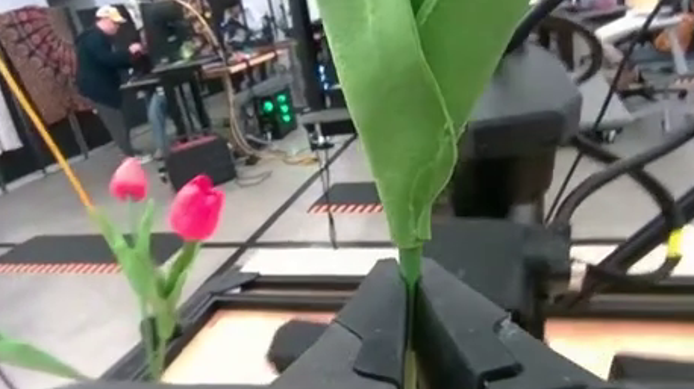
quick q: the point at <479, 141> farther from cam than the point at <153, 97>? Answer: No
need distance the point at <214, 256> to the point at <347, 171>
Tell me briefly. Answer: Straight-line distance, the point at <214, 256> to the point at <347, 171>: 1.35 metres.
please estimate depth for the point at <347, 171>
Tell me briefly. Answer: The point at <347, 171> is at a depth of 3.90 metres.
Using depth, how far is the point at <493, 345> from the point at <479, 141>? Tell me briefly. Answer: The point at <479, 141> lies at a distance from the point at <493, 345> of about 0.15 metres.
Where along the depth axis is the point at <105, 52>, counting from the camera? Tell me briefly. Answer: The point at <105, 52> sits 4.15 metres from the camera.
How far from the camera would you say the point at <476, 149> is? Tell me briefly. Answer: From the lens, the point at <476, 149> is about 0.21 metres away.
